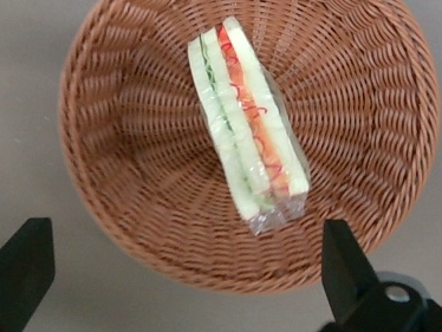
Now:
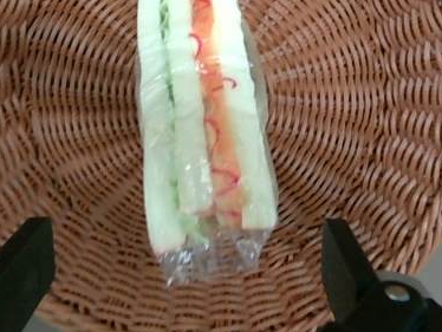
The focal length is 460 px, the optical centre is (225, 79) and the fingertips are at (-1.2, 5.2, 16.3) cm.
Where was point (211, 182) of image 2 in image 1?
[266, 174]
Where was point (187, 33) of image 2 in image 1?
[228, 84]
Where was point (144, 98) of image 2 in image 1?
[214, 132]
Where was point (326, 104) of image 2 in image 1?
[331, 99]
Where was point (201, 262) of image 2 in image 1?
[272, 219]
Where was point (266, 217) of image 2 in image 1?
[303, 186]
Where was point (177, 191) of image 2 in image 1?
[249, 183]
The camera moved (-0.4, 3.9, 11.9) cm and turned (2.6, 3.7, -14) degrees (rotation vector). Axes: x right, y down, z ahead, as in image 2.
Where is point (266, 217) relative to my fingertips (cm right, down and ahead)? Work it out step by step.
Same point in image 1: (303, 186)
Lens distortion: small
With the camera's turn undone = (303, 186) rotated by (-2.6, -3.7, 14) degrees = (243, 219)
Parallax in x = 243 - 266 = -23 px
Pixels from centre = 243 - 225 = 18 px
Depth = (focal length * move right - pixels from centre * move ahead) / parallax = (460 * (-0.4) - 18 * 11.9) / (-23) = (-184 - 214.2) / (-23) = -398.2 / (-23) = 17.3 cm
Right of the camera = (x - centre x) * depth / focal length = (266 - 225) * 17.3 / 460 = 1.5 cm
Down from the camera = (y - centre y) * depth / focal length = (217 - 79) * 17.3 / 460 = 5.2 cm
Offset = (right, down, depth) - fingertips = (1.5, 5.2, 17.3) - (-1.2, 5.2, 16.3) = (2.7, 0.0, 1.0) cm
Between the fingers? maybe
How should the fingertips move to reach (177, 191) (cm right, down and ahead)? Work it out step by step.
Same point in image 1: (249, 183)
Lens distortion: small, but the parallax is too slight for a reliable depth
Estimated depth: about 16.8 cm
Right of the camera = (x - centre x) * depth / focal length = (177 - 225) * 16.8 / 460 = -1.8 cm
Down from the camera = (y - centre y) * depth / focal length = (191 - 79) * 16.8 / 460 = 4.1 cm
Offset = (right, down, depth) - fingertips = (-1.8, 4.1, 16.8) - (-1.2, 5.2, 16.3) = (-0.6, -1.1, 0.5) cm
Between the fingers? maybe
